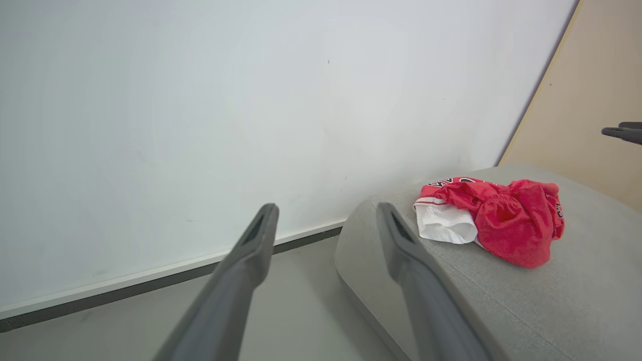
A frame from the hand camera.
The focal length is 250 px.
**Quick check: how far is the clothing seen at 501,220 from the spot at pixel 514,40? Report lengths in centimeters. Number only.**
101.7

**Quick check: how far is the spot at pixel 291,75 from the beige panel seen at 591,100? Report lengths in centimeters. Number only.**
144.1

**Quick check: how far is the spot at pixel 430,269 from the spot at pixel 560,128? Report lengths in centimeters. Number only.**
166.9

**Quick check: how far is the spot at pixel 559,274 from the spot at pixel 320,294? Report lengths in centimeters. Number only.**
54.8

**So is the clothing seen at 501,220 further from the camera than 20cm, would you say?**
yes

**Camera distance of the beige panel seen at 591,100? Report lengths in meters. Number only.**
1.076

